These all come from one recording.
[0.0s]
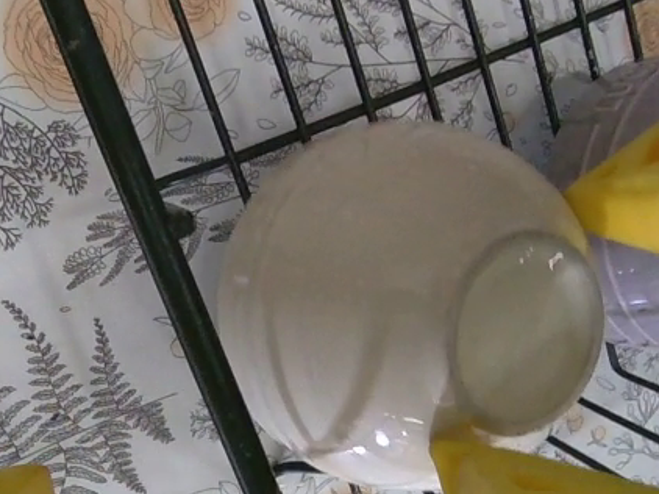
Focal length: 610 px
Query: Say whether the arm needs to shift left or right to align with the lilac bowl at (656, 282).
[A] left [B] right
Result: B
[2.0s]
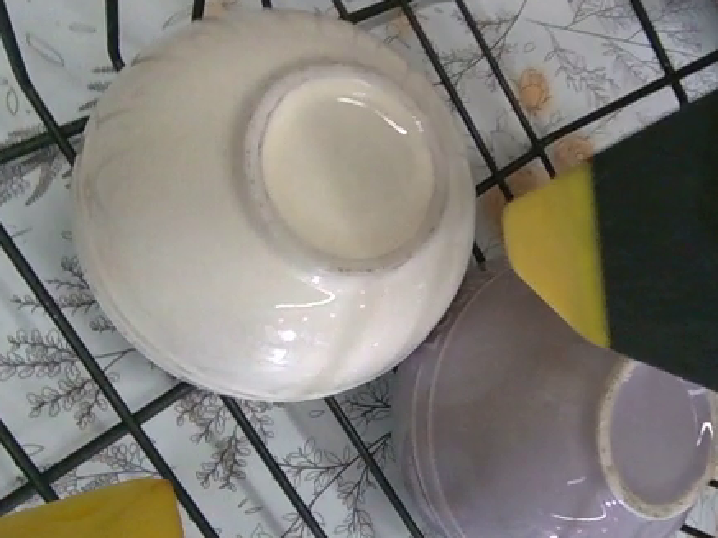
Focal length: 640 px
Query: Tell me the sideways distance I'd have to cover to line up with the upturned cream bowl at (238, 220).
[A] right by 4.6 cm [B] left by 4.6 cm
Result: B
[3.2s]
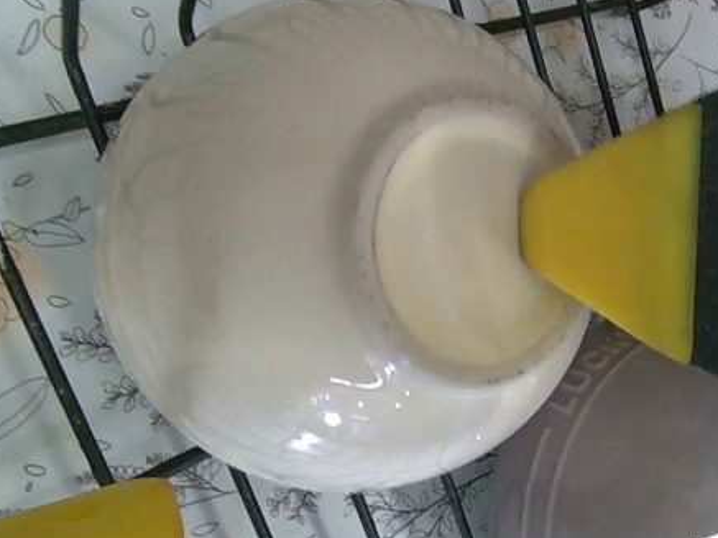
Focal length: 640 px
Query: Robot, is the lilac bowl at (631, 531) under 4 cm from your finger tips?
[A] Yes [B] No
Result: B
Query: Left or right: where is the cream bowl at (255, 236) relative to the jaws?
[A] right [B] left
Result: B
